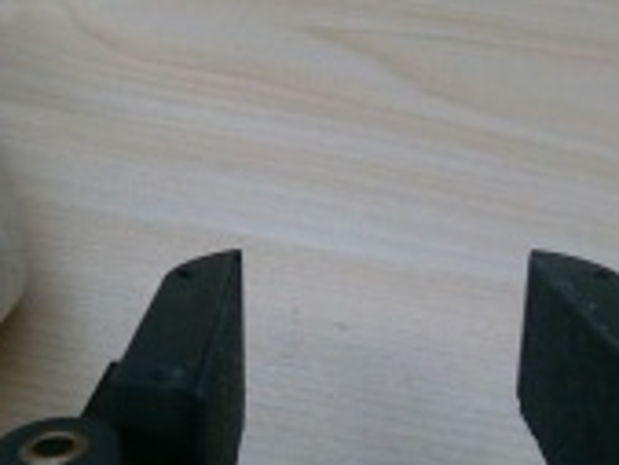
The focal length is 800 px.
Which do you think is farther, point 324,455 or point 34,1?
point 34,1

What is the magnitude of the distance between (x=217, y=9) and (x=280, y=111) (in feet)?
0.14

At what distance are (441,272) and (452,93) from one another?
0.05 m

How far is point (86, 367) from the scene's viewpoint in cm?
15.8

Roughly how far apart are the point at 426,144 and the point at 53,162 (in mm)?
89

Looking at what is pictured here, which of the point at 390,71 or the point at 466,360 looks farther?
the point at 390,71

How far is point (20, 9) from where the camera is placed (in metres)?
0.22

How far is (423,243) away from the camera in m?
0.18

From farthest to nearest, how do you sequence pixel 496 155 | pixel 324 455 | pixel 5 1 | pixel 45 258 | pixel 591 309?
pixel 5 1 > pixel 496 155 > pixel 45 258 > pixel 324 455 > pixel 591 309

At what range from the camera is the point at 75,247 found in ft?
0.57

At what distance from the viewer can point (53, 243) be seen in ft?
0.57

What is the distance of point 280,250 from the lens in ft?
0.58

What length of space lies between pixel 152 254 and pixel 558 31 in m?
0.13

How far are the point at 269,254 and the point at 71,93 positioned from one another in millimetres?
69

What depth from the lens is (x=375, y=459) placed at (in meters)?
0.15

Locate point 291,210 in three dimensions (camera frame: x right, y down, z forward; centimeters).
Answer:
(-0.4, -0.5, 18.2)

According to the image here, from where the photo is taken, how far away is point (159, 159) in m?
0.19

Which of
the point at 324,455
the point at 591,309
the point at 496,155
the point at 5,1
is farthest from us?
the point at 5,1

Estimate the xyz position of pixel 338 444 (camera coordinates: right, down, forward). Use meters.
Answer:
(0.006, 0.041, 0.151)

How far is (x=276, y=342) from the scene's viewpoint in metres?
0.16

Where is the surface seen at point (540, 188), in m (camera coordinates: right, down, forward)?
(0.054, -0.010, 0.188)
